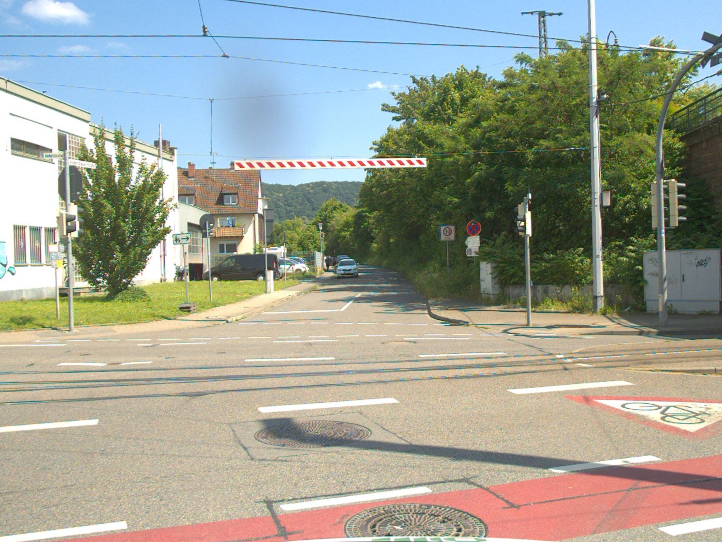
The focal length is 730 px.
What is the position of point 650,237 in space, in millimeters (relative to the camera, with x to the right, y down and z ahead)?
(8682, -956, 21496)

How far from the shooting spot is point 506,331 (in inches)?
724

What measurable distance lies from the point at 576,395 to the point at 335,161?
1363 cm

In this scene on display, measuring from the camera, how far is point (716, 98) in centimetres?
2365

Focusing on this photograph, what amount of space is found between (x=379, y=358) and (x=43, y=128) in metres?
25.1

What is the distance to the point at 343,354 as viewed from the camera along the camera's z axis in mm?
12845

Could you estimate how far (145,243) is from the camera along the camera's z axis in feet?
84.4

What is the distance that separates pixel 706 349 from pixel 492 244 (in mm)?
14846

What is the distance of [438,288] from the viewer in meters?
30.1

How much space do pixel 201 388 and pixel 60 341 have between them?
929 cm

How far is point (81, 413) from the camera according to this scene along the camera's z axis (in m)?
7.74

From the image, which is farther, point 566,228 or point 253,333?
point 566,228

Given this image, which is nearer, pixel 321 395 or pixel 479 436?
pixel 479 436

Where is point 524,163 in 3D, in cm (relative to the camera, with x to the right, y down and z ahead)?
(620, -389, 2735)

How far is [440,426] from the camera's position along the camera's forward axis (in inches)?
267

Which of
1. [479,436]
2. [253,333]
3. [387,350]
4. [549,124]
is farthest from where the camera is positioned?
[549,124]

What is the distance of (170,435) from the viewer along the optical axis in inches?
260

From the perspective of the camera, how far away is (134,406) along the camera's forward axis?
806cm

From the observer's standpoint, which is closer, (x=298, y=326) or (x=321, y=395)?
(x=321, y=395)

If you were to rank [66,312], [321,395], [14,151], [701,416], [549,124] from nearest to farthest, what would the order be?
[701,416] → [321,395] → [66,312] → [549,124] → [14,151]

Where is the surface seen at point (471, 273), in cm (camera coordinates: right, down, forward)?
(429, 11, 2802)

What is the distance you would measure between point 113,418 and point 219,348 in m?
7.34

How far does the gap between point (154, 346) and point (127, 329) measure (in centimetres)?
418
